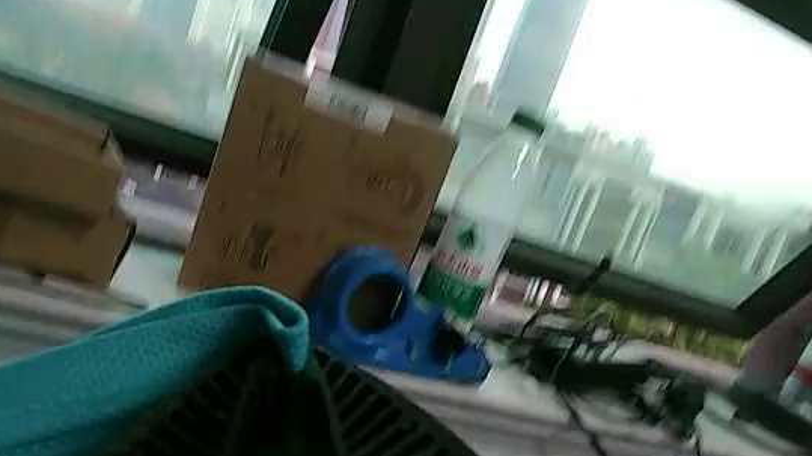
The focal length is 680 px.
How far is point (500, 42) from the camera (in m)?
0.808
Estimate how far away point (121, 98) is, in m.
0.741
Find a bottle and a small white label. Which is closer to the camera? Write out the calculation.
Bottle: at (482, 220), depth ≈ 61.6 cm
Small white label: at (368, 113), depth ≈ 53.8 cm
Comparison: 53.8 < 61.6
Closer to the camera: small white label
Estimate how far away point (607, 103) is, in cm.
87.2
